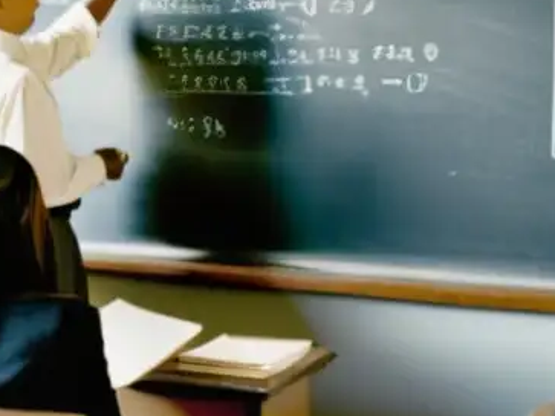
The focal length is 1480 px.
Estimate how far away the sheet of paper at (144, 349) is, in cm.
297.3
